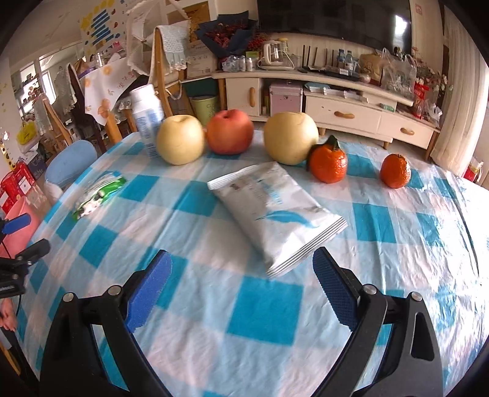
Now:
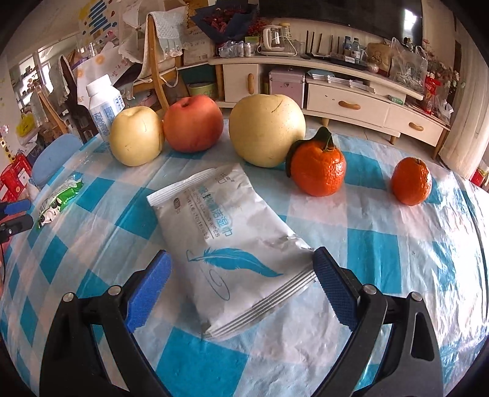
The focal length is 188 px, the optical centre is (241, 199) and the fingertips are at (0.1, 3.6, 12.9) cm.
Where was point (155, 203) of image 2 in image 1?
[215, 187]
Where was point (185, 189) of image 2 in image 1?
[239, 177]
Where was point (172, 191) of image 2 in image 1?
[228, 179]
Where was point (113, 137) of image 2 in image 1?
[163, 139]
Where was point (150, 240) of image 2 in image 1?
[212, 216]
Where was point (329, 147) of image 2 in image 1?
[336, 149]
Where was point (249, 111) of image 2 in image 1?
[281, 124]
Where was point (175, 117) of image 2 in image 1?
[219, 126]
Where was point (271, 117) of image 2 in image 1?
[297, 128]
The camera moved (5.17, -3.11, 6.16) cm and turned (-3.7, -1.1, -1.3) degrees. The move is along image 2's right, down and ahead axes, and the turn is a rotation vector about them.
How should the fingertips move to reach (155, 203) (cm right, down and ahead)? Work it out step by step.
Same point in image 1: (215, 187)
Lens distortion: too large to triangulate
Depth ≈ 16.3 cm
Right of the camera ≈ -8.1 cm
Down from the camera ≈ 0.4 cm
Offset = (right, down, depth) - fingertips = (-8.1, 0.4, 16.3) - (0.1, 3.6, 12.9) = (-8.2, -3.2, 3.4) cm
Would the fingertips close on that exact spot? no
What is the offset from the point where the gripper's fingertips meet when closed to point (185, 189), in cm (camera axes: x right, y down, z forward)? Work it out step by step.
Same point in image 1: (239, 177)
Lens distortion: small
Corrected for the turn = (239, 177) rotated by (3.7, 1.1, 1.3) degrees = (243, 165)
Parallax in x = 243 - 185 = 58 px
Pixels from centre = 243 - 241 = 2 px
Depth = (focal length * move right - pixels from centre * move ahead) / parallax = (188 * 5.17 - 2 * 6.16) / 58 = (971.96 - 12.32) / 58 = 959.64 / 58 = 16.5 cm
Right of the camera ≈ -5.1 cm
Down from the camera ≈ -0.9 cm
Offset = (right, down, depth) - fingertips = (-5.1, -0.9, 16.5) - (0.1, 3.6, 12.9) = (-5.2, -4.5, 3.6) cm
Would the fingertips close on that exact spot? no
